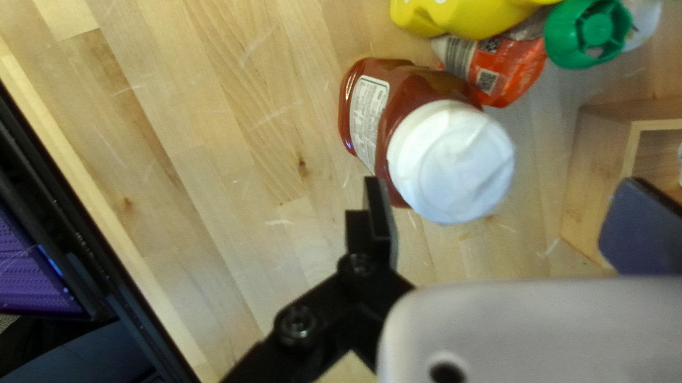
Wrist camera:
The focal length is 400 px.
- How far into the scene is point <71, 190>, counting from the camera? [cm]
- About 28.9 cm.
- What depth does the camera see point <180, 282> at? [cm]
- That's 33.3 cm.
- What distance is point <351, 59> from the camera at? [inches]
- Looks like 11.5 in.
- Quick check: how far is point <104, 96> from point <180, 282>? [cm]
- I'd say 15.6 cm.
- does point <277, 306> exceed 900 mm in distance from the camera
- No
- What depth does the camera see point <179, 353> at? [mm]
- 360 mm or so.
